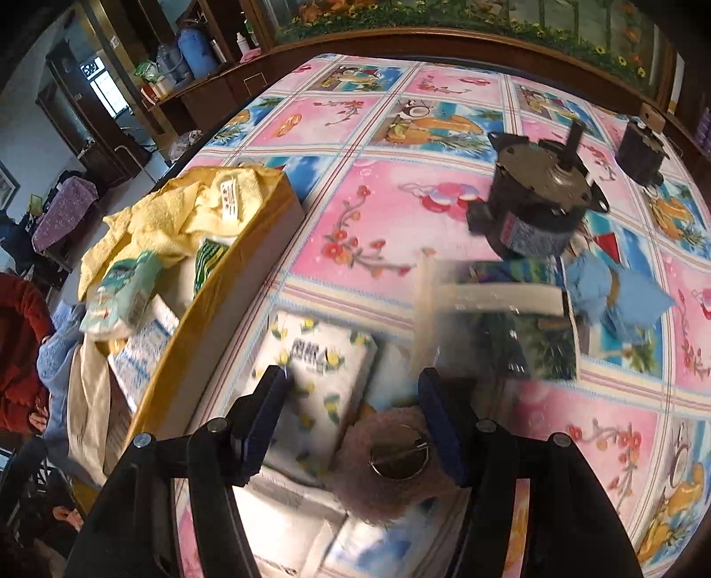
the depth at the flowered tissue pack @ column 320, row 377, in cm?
~11.4 centimetres
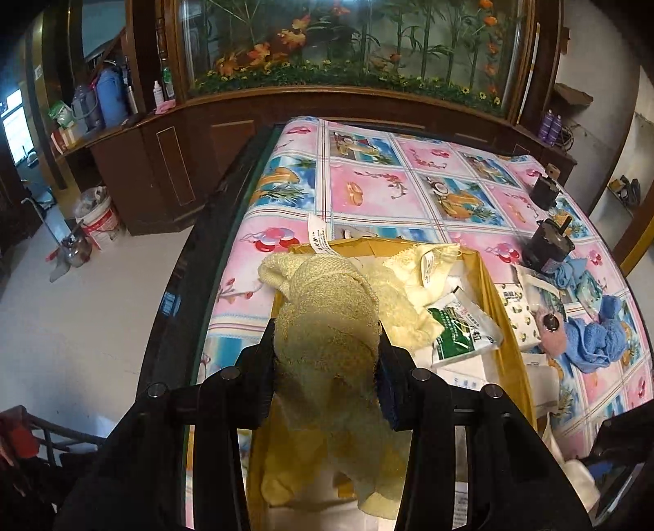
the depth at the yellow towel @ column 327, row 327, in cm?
~8.4 centimetres
